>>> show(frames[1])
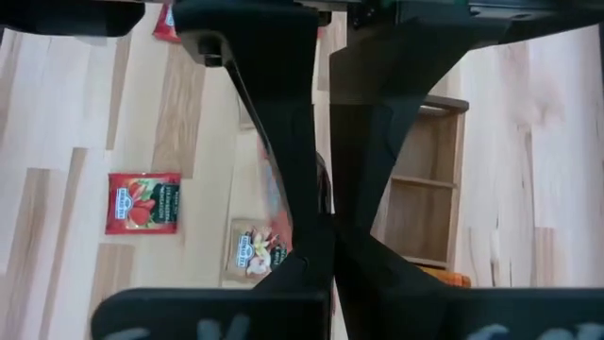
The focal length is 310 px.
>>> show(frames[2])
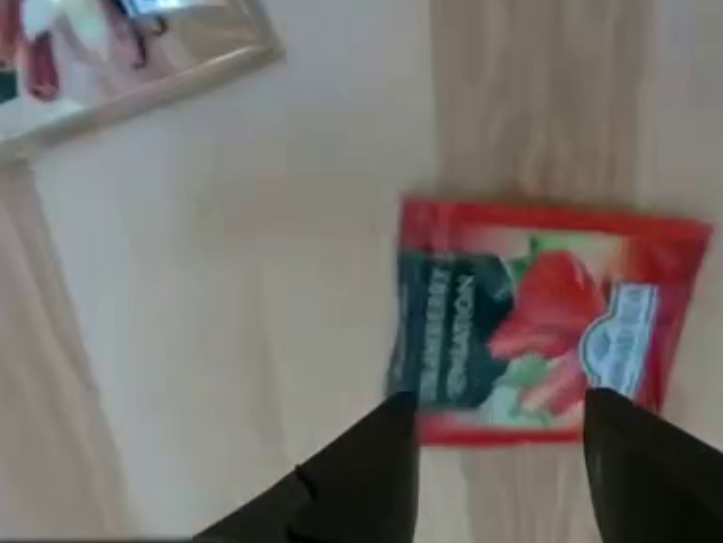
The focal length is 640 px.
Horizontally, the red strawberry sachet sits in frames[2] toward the right.
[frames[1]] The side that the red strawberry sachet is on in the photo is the left.
